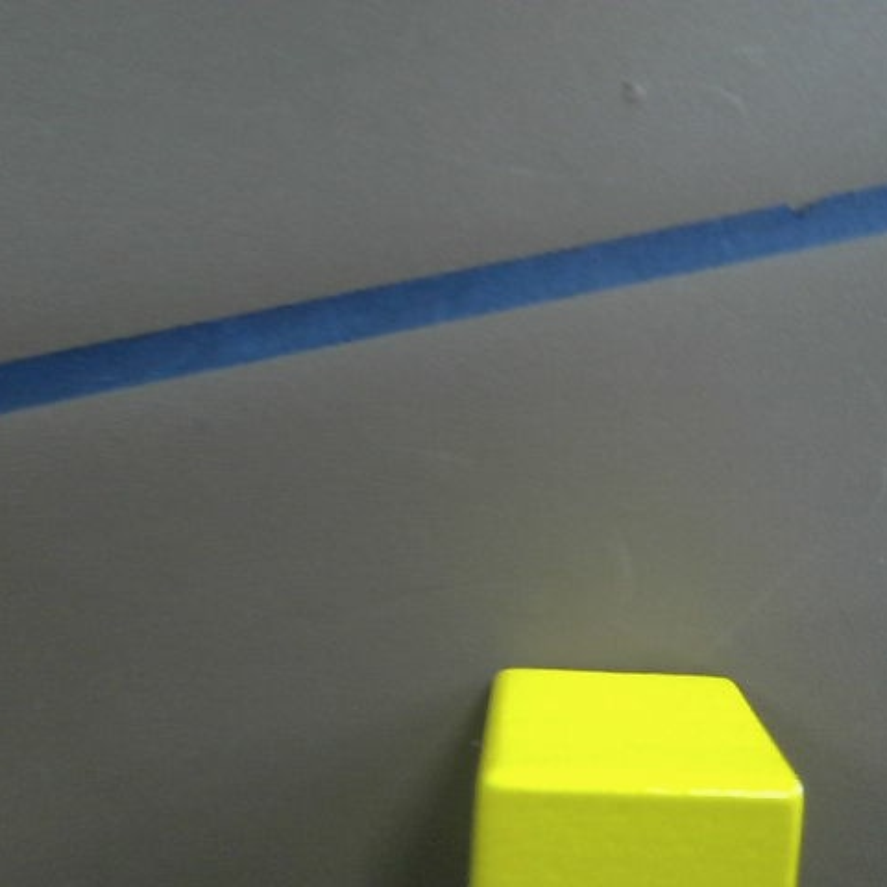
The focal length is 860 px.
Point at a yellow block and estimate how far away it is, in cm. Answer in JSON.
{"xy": [619, 780], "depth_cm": 13.2}
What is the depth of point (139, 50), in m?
0.168
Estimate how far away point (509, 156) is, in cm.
17.3
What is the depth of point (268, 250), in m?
0.171
